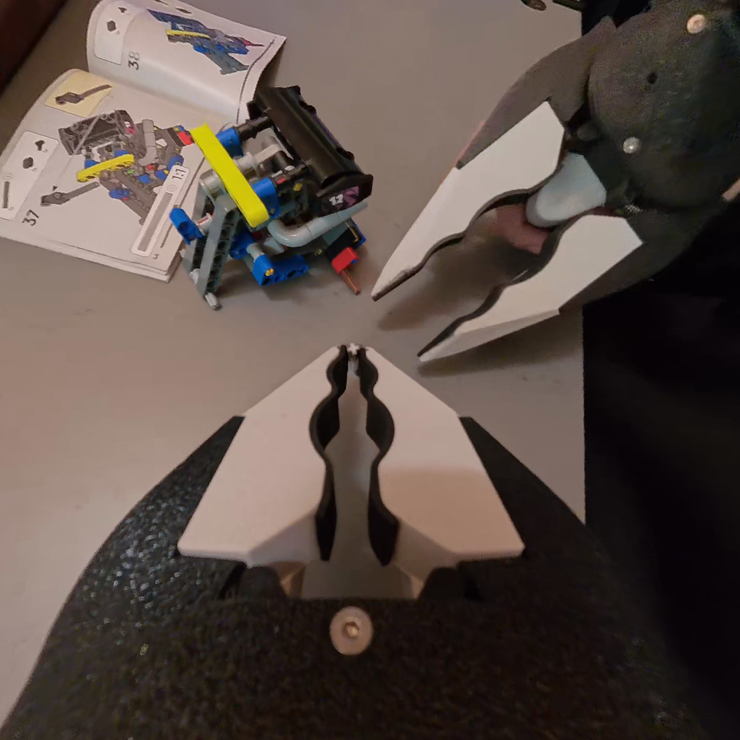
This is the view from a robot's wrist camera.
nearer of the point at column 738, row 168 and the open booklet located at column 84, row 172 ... the point at column 738, row 168
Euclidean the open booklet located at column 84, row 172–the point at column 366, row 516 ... 237 mm
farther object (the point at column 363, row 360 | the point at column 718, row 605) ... the point at column 718, row 605
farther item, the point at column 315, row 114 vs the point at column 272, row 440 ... the point at column 315, row 114
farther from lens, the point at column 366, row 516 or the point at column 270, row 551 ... the point at column 366, row 516
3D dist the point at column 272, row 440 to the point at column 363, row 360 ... 50 mm
